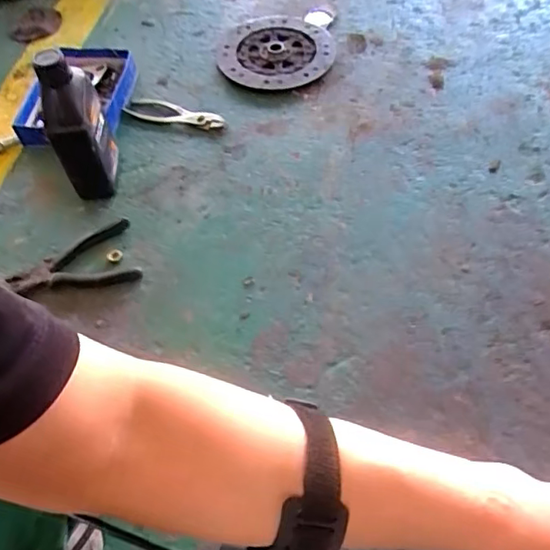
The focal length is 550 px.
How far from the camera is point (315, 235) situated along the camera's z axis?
2.711 feet

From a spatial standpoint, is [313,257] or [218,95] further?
[218,95]

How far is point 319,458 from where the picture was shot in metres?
0.295

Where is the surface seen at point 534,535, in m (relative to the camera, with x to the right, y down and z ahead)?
(0.136, 0.136, 0.285)

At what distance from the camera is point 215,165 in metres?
0.903

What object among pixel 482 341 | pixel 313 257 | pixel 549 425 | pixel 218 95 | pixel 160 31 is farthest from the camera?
pixel 160 31

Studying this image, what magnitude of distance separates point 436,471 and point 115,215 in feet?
2.194

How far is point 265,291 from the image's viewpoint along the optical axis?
769mm

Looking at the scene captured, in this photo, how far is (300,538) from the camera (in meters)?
0.292

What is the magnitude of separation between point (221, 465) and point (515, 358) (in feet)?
1.762

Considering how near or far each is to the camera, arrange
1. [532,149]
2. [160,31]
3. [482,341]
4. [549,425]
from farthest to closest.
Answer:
1. [160,31]
2. [532,149]
3. [482,341]
4. [549,425]

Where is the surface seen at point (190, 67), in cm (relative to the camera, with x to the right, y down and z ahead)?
(-16.1, -39.5, 103.2)

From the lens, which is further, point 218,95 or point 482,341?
point 218,95

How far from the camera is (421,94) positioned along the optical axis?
0.991 metres

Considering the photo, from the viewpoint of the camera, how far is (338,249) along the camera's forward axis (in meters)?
0.807

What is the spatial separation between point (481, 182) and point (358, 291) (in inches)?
11.52

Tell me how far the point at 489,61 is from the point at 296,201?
509 mm

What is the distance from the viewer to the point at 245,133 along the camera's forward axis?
0.939m

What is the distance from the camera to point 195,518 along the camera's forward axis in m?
0.289

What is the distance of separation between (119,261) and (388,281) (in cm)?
38.5

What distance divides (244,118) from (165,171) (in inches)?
7.20

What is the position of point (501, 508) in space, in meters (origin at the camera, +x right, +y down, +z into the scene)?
(0.120, 0.124, 0.290)

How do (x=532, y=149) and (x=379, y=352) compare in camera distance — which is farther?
(x=532, y=149)
